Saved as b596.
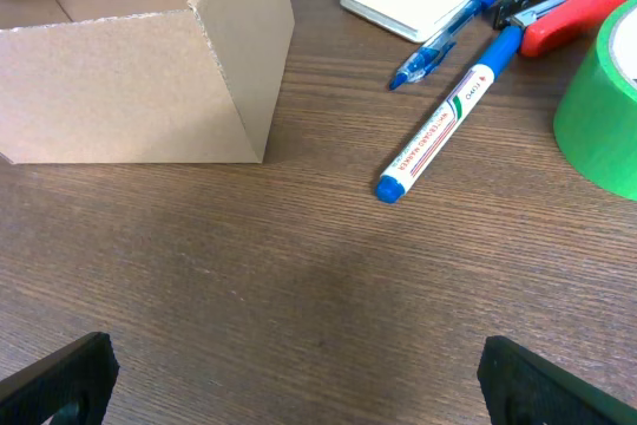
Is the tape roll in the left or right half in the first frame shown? right
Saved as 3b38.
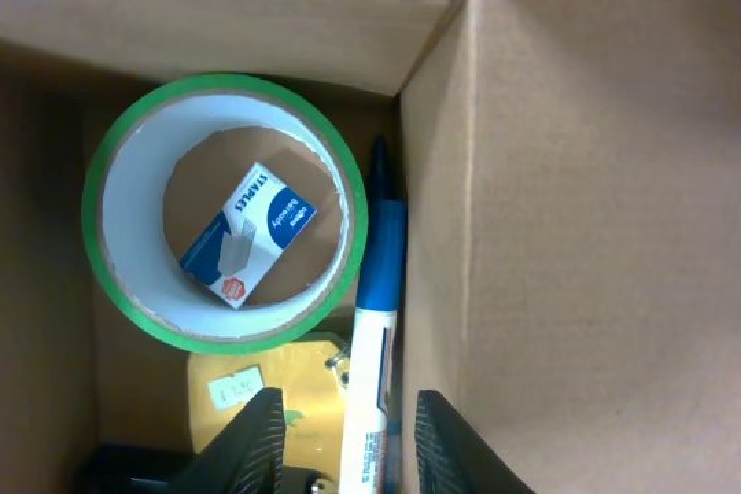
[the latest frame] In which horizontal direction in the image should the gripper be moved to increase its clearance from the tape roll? right
